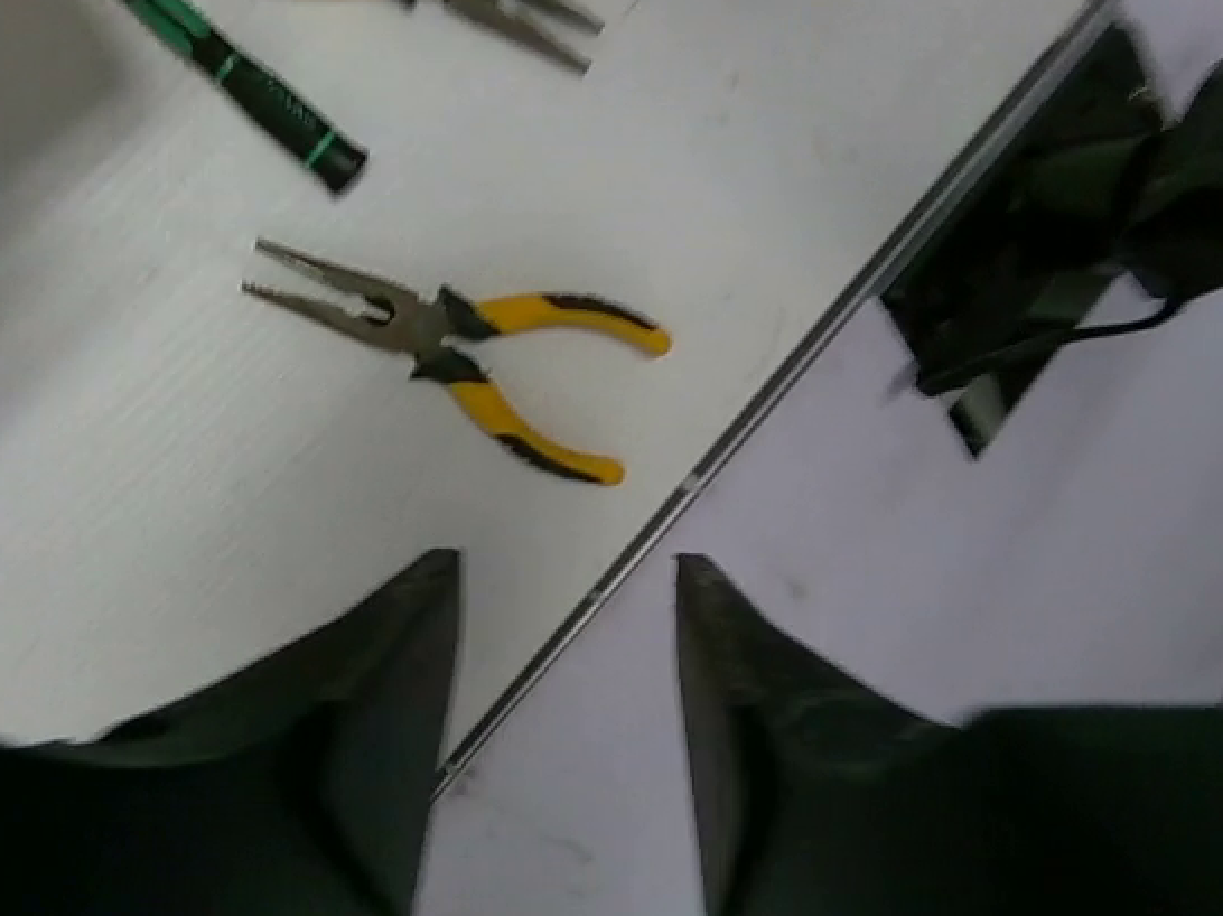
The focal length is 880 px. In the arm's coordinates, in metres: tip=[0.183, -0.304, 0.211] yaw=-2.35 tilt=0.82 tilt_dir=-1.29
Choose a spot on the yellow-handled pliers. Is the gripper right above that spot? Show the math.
Yellow-handled pliers: pixel (397, 319)
Going straight down, the gripper lands at: (336, 427)
Error right in the picture ≈ 0.021 m
Error up in the picture ≈ 0.039 m
Picture right, in the arm's axes = (cos(yaw), sin(yaw)) = (cos(-2.35), sin(-2.35)) = (-0.703, -0.711)
Picture up, in the arm's axes = (-sin(yaw), cos(yaw)) = (0.711, -0.703)
Move = error right * picture right + error up * picture up = 0.021 * (-0.703, -0.711) + 0.039 * (0.711, -0.703) = (0.013, -0.042) m
Goal = tip + move = (0.183, -0.304) + (0.013, -0.042) = (0.196, -0.346) m
Distance to move = sqrt(0.013^2 + (-0.042)^2) = 0.044 m
Lined up (within 0.02 m)? 0.044 >= 0.02, so no
